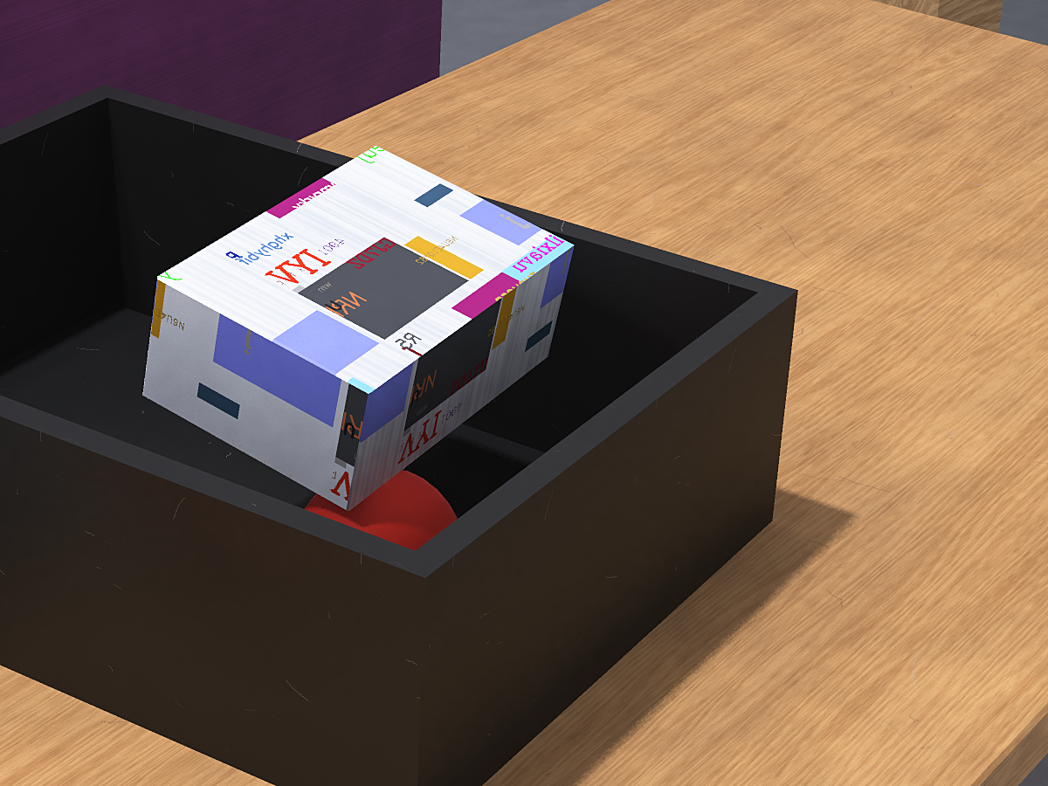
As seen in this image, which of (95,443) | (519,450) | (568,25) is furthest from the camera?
(568,25)

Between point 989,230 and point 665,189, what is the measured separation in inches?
7.65

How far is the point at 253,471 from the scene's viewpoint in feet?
3.95

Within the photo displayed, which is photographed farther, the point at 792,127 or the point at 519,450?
the point at 792,127

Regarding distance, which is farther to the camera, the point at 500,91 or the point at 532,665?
the point at 500,91

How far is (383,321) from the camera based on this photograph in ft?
3.43

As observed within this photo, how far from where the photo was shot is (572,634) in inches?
40.72

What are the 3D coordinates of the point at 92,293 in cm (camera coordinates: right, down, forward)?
(-22.7, -5.2, 133.7)

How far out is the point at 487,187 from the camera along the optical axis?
5.008 ft

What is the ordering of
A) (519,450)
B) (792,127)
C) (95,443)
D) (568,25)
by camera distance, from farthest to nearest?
(568,25)
(792,127)
(519,450)
(95,443)

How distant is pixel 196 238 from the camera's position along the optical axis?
4.282 ft

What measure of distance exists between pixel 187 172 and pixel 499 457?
0.730 feet

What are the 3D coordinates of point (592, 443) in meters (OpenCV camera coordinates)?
(0.027, 0.020, 1.004)

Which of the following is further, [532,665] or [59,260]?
[59,260]

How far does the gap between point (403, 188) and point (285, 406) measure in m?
0.15

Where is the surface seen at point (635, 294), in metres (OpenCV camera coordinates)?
(0.051, -0.045, 1.171)

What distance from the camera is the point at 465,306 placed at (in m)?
1.06

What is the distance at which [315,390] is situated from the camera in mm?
1018

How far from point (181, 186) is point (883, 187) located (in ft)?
1.55

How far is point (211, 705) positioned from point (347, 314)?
16.9 centimetres

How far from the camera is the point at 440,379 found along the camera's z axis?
3.472ft

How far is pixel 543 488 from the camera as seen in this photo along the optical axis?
0.97 metres

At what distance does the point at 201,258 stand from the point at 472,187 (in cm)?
48.5
